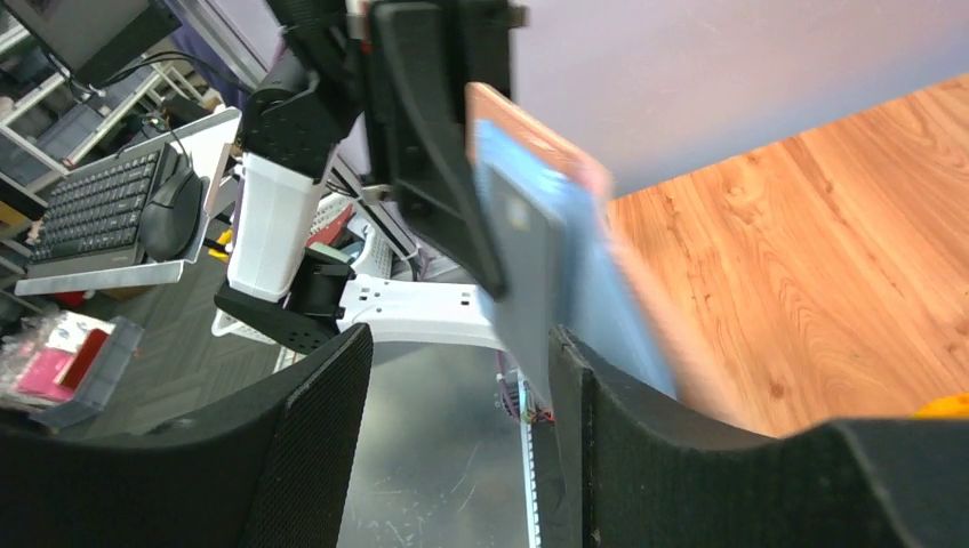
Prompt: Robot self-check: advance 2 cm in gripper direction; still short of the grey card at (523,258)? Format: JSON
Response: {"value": true}

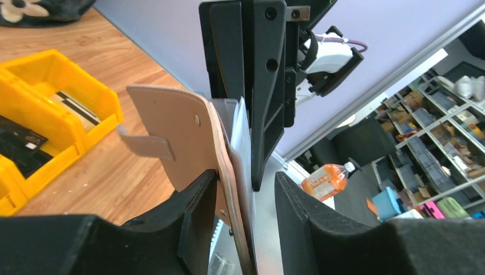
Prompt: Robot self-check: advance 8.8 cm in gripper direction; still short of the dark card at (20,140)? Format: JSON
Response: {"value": true}

